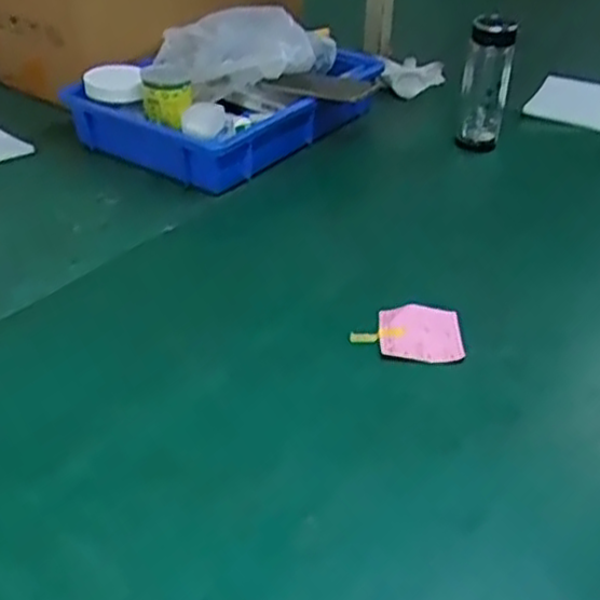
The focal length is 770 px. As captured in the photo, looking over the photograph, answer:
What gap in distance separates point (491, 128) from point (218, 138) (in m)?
0.434

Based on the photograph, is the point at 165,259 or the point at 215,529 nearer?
the point at 215,529

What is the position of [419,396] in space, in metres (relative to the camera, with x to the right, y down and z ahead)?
(0.114, 0.092, 0.726)

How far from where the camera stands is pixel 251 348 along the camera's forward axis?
77.0cm

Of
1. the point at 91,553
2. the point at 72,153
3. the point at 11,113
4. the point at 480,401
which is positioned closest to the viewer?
the point at 91,553

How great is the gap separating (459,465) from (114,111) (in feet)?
2.333

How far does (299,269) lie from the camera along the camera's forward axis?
2.907 ft

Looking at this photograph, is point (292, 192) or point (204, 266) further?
point (292, 192)

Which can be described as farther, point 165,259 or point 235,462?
point 165,259

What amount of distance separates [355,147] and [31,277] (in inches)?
22.63

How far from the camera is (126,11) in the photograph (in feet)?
3.999

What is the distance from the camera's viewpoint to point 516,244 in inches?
38.33

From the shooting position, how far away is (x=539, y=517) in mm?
636

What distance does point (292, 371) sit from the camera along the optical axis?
0.747 metres

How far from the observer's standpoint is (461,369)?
747 mm

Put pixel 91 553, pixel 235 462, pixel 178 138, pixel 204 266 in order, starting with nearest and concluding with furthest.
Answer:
pixel 91 553 < pixel 235 462 < pixel 204 266 < pixel 178 138

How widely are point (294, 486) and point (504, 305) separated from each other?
0.331 metres

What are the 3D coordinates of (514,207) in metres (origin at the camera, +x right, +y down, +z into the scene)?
(0.300, -0.129, 1.065)

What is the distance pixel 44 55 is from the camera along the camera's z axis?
123.6 cm

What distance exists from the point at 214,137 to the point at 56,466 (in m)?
0.536

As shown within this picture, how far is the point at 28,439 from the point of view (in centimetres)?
65.8

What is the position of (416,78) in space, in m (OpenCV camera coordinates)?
(0.210, -0.399, 1.390)

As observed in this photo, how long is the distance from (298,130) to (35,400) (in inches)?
22.92
